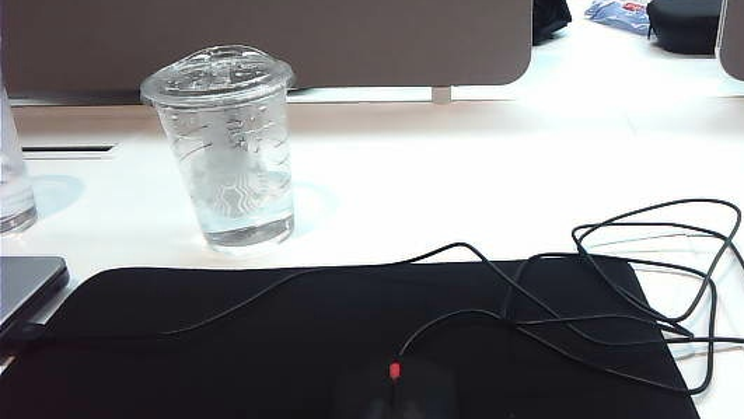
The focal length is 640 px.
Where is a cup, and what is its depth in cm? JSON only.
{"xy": [219, 100], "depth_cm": 39.5}
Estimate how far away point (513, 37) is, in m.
0.693
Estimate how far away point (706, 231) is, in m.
0.460
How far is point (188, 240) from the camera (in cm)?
47.5
